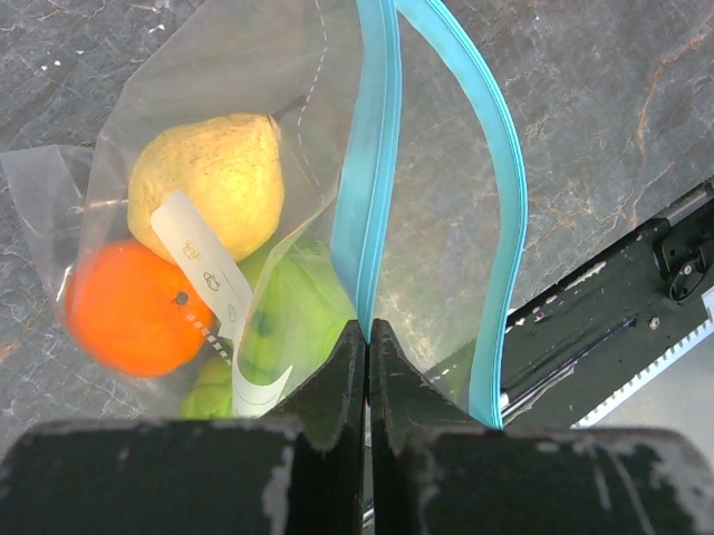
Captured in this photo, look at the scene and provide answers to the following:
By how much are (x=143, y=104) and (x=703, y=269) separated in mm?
473

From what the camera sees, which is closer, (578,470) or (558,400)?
(578,470)

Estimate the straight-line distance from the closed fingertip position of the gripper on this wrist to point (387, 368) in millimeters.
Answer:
46

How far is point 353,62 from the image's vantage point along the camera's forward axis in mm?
317

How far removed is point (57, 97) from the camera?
279mm

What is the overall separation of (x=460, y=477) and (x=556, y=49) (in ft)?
1.348

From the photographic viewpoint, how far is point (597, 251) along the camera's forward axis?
0.401 metres

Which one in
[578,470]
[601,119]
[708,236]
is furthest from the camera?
[708,236]

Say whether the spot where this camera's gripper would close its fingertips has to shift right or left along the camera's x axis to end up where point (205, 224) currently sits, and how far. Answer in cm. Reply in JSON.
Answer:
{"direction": "left", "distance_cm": 7.6}

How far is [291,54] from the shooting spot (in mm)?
311

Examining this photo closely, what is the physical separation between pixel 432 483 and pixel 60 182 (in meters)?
0.315

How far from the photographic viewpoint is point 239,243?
0.240 m

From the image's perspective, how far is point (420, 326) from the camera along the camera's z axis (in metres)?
0.361

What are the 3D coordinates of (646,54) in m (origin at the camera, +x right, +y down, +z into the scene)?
(0.243, -0.179, 0.393)

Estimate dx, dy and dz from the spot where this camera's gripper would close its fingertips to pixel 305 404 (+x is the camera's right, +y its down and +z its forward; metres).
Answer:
(-0.013, 0.005, -0.064)

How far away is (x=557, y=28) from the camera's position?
36.6 centimetres

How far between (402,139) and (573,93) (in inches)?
6.05

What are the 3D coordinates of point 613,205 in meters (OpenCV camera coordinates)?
(0.218, -0.053, 0.401)

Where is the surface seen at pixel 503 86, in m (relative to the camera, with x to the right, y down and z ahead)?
(0.111, -0.136, 0.358)

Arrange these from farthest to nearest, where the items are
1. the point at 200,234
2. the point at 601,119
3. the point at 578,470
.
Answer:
the point at 601,119, the point at 200,234, the point at 578,470

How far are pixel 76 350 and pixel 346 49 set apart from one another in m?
0.254

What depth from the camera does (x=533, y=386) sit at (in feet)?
1.294

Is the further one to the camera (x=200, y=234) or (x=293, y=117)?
(x=293, y=117)

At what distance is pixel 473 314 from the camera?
0.373 metres

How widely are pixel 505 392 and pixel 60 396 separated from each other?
12.45 inches

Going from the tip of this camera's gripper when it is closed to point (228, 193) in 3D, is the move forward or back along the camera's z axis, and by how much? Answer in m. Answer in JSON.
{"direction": "forward", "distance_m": 0.083}

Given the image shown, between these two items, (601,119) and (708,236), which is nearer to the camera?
(601,119)
